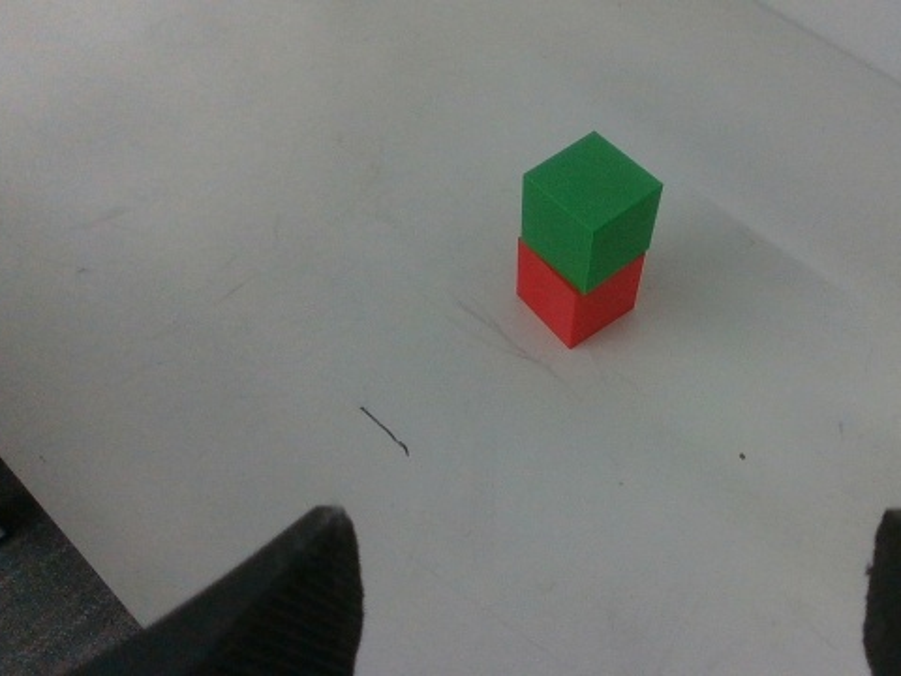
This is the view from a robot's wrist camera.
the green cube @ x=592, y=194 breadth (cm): 7.1
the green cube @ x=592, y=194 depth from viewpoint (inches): 16.1
